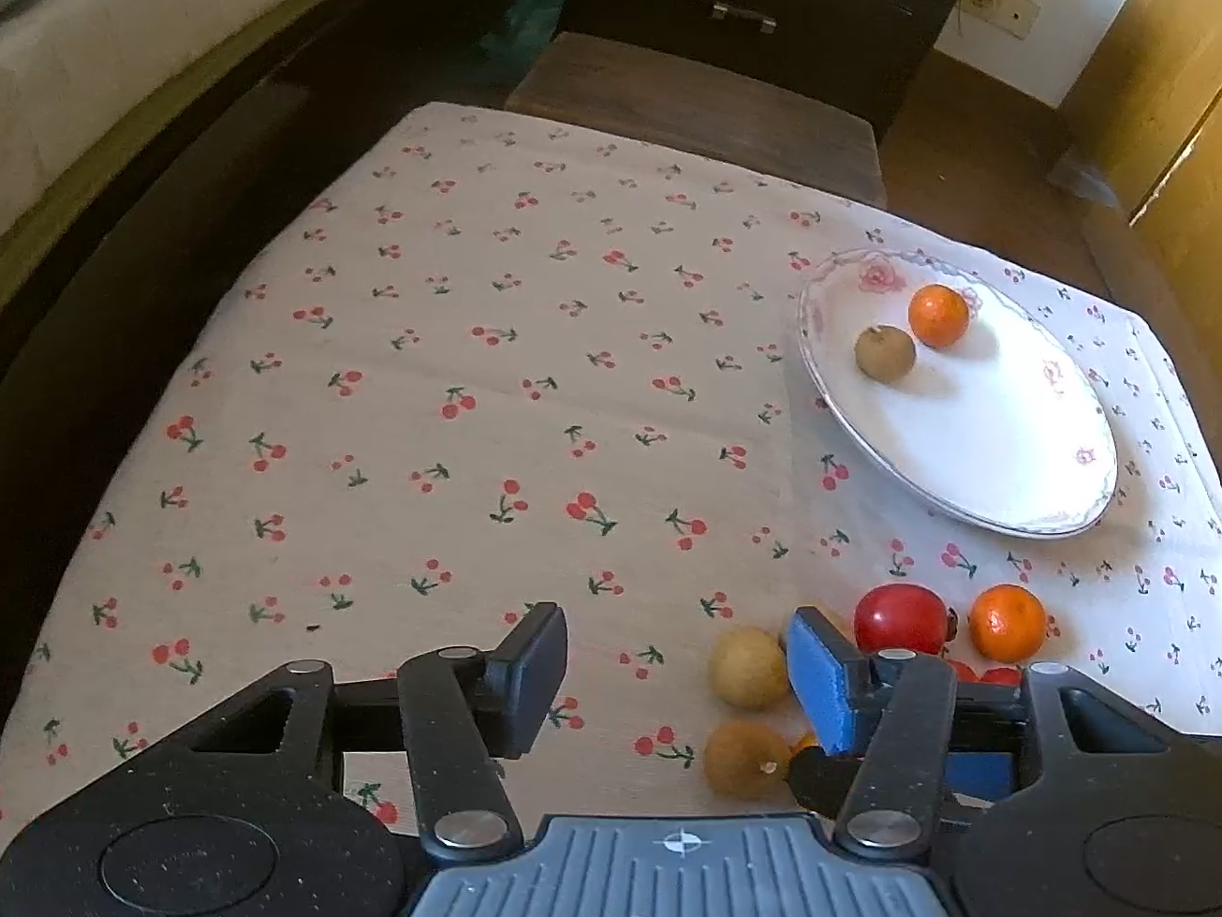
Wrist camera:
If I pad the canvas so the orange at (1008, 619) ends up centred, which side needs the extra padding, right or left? right
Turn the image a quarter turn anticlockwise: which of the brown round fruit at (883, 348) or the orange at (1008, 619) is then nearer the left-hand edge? the brown round fruit
